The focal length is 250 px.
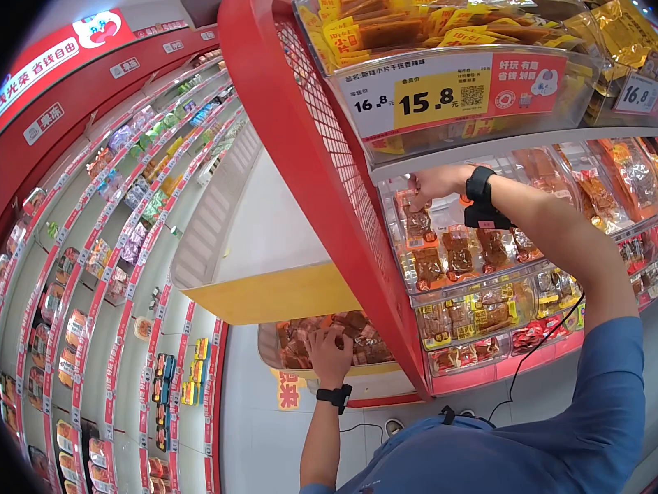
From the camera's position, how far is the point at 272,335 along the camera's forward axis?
643 millimetres

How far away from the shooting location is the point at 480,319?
0.450 m

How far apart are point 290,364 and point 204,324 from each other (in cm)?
144.2

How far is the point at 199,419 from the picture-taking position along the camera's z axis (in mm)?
1168

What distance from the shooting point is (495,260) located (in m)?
0.315

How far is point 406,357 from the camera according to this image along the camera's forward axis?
0.390 metres

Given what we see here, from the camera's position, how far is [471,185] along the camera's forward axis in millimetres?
263

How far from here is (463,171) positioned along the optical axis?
0.919ft

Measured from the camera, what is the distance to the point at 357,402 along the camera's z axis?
98.5 centimetres

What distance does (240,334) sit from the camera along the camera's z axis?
1697 mm

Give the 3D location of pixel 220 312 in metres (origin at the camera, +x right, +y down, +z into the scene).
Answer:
(-0.161, 0.094, 0.338)

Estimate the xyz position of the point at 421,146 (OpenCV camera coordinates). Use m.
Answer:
(0.075, -0.084, 0.187)

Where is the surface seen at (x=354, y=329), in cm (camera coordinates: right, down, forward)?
(5.6, 18.4, 54.4)

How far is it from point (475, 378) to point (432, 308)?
25.38 inches

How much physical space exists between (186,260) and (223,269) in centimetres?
8.0

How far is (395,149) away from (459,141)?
57 millimetres
